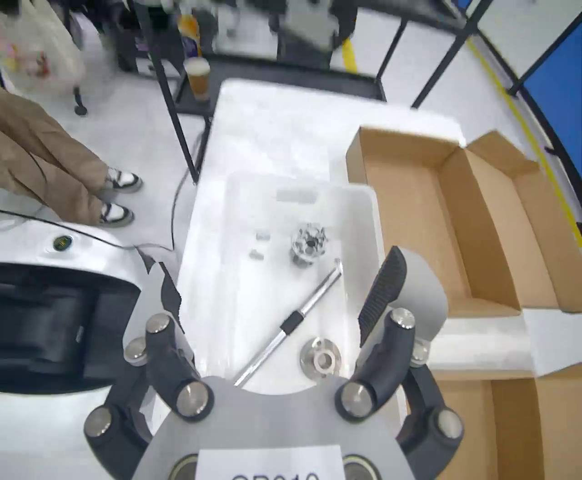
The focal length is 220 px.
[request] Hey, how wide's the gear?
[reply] 1.8 inches
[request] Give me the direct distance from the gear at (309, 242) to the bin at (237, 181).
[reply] 5.2 inches
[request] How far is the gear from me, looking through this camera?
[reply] 12.0 inches
